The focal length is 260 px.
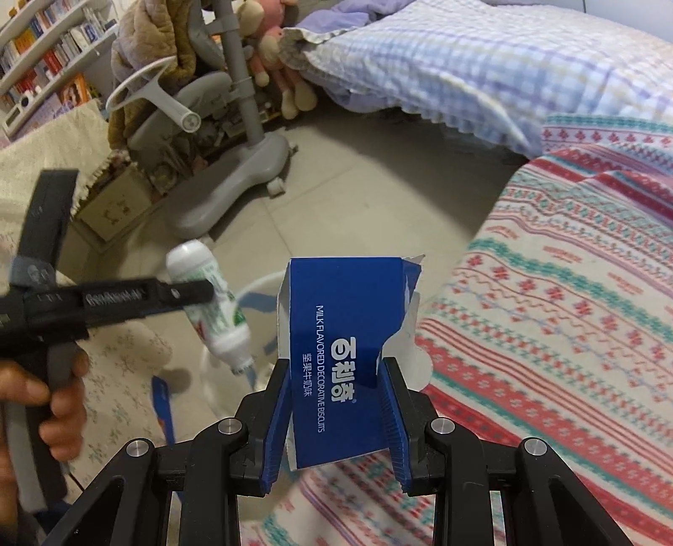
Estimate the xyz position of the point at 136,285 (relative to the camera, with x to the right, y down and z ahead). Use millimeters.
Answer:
(-126, 7, 144)

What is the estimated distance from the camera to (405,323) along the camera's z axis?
4.76 inches

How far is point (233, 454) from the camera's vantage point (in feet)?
0.199

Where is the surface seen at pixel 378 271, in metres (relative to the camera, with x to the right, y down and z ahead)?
(0.020, -0.001, 0.117)

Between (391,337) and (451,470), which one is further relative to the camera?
(391,337)

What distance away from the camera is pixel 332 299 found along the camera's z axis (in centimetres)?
10.9

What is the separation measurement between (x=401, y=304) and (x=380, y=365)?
3.0 cm

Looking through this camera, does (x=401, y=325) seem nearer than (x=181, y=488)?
No

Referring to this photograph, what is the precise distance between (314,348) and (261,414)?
3.7cm

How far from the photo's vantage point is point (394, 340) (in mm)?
117

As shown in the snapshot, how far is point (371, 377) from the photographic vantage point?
0.112m

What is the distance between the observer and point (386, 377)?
96 millimetres

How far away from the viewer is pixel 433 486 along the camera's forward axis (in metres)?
0.056

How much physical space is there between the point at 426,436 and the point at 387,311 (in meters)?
0.060

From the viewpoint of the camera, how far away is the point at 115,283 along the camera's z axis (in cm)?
13.1

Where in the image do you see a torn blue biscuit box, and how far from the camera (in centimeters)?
(345, 336), 10.9 centimeters

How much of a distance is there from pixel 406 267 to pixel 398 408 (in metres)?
0.065

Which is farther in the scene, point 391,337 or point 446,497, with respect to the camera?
point 391,337

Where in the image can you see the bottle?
(215, 311)
